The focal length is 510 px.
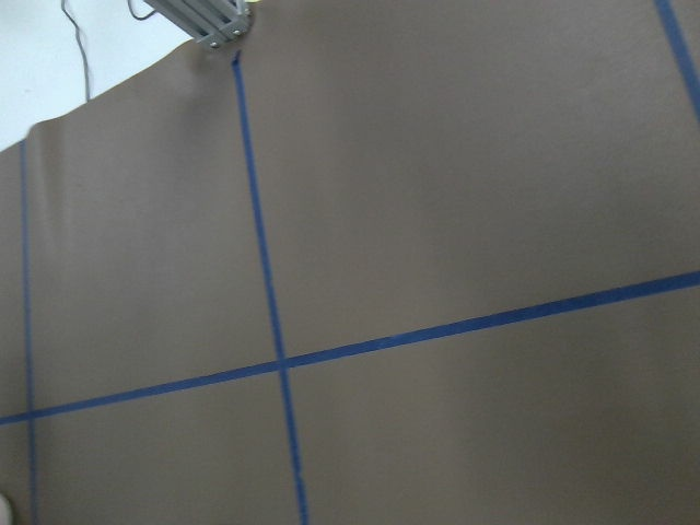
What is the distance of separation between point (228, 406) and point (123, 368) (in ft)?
0.529

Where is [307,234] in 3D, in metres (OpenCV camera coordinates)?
(-0.043, -0.026, 0.504)

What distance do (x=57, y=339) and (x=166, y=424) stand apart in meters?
0.220

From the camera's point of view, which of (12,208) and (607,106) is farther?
(12,208)

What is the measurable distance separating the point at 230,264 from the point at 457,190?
0.253m

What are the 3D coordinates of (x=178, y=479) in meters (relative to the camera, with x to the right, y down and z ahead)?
(-0.182, 0.231, 0.533)

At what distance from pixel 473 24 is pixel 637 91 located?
154mm

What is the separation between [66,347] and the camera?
644mm

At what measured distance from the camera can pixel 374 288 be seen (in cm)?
46.4

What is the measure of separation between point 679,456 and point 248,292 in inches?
15.40

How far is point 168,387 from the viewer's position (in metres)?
0.557

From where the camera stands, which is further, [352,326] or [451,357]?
[352,326]

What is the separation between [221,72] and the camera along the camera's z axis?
1.927 ft

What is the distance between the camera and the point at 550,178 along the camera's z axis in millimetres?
408

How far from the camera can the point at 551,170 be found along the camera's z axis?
40.8 cm

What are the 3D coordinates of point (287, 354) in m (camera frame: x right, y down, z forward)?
(-0.063, 0.092, 0.495)

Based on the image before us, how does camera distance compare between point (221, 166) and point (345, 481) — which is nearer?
point (345, 481)

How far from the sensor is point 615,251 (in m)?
0.379

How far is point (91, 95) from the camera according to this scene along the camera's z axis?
2.831ft

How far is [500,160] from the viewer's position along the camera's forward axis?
0.428m

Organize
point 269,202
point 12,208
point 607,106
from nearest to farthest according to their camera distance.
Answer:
point 607,106 → point 269,202 → point 12,208

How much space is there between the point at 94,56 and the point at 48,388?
1.867 feet

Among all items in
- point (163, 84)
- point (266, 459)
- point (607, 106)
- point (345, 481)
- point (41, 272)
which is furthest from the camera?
point (41, 272)
